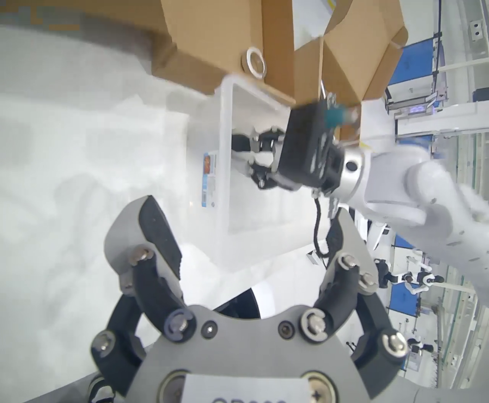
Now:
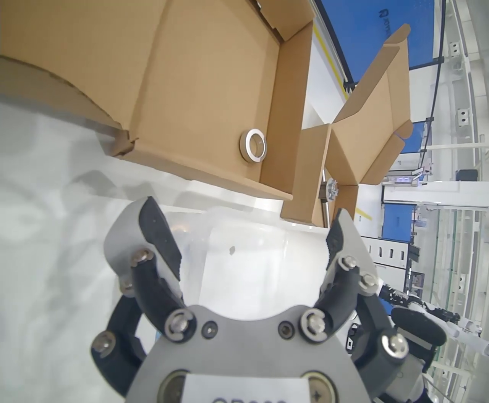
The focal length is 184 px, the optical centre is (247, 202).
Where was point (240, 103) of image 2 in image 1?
[235, 25]
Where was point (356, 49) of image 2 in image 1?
out of view
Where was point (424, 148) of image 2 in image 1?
[435, 69]
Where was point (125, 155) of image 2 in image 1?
[165, 64]
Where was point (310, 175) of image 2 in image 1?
[309, 88]
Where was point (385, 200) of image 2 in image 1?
[399, 135]
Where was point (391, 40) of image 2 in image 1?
out of view
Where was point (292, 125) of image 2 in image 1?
[284, 38]
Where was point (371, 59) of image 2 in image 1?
out of view
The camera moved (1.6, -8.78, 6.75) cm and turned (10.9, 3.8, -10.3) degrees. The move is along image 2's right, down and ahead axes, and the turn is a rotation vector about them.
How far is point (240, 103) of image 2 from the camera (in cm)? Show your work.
Match in image 1: (235, 25)
Lens distortion: too large to triangulate
Depth ≈ 27.3 cm
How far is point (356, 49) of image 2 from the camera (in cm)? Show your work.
Match in image 1: out of view, so can't triangulate
Depth ≈ 204.1 cm
